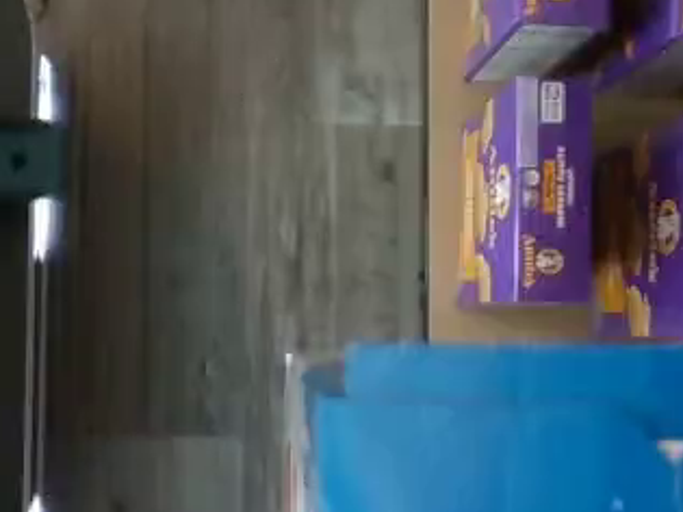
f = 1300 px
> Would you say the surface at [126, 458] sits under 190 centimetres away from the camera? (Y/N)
Y
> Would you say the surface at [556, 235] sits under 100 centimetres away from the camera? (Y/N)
Y
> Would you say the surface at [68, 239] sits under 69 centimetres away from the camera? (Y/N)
N
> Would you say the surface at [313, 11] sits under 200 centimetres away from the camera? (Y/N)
Y
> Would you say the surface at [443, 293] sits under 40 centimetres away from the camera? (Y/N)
N
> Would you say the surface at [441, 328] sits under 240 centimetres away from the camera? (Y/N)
Y
